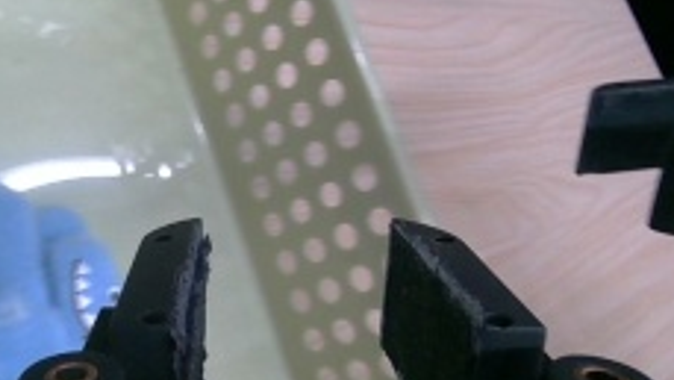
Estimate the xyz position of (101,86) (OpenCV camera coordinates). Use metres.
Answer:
(-0.090, -0.039, 0.236)

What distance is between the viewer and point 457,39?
42.7cm

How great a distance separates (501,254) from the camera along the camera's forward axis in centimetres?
37.6

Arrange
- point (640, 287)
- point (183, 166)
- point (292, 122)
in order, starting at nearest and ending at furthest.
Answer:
point (292, 122) → point (183, 166) → point (640, 287)

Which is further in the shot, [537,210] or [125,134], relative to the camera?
[537,210]

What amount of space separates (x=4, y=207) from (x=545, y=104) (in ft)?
1.271

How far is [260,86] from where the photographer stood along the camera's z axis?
236 millimetres

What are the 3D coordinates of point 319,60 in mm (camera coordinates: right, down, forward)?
(-7, -43, 218)

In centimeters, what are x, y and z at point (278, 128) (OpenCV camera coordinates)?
(-2.2, -2.2, 23.3)

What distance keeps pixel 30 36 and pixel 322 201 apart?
0.122 metres

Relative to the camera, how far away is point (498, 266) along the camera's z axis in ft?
1.210

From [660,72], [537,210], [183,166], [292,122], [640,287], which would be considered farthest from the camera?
[660,72]

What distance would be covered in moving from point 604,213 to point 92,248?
384 mm

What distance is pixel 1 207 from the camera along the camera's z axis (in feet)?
0.593

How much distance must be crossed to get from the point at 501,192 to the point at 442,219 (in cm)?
6.4

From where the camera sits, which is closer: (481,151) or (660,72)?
(481,151)

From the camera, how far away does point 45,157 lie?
0.211m

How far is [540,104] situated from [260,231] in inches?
11.38

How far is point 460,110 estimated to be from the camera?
0.399m

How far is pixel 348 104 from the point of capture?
0.212m

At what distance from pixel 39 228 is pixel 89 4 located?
0.333 feet

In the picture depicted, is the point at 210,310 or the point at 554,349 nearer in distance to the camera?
the point at 210,310

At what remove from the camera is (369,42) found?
0.364 meters
